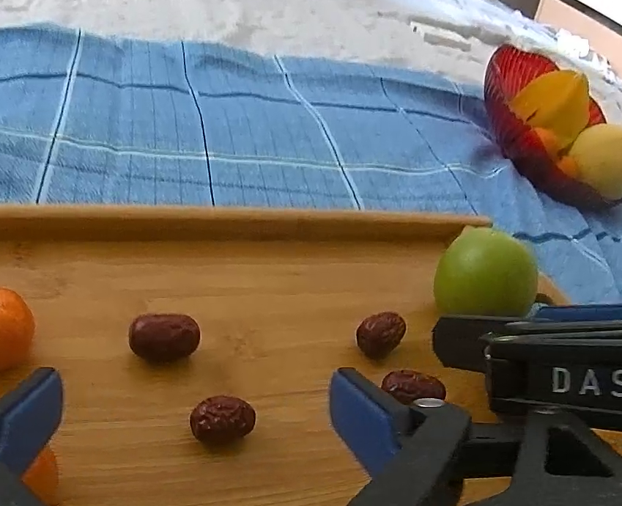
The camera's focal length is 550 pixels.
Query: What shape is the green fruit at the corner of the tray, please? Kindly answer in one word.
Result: Round
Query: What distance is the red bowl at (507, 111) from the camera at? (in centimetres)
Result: 51.5cm
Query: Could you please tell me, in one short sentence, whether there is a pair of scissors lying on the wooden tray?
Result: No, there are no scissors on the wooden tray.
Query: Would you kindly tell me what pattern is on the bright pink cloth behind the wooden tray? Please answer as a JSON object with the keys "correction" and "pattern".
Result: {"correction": "The cloth behind the tray is blue, not bright pink.", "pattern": "checked lines"}
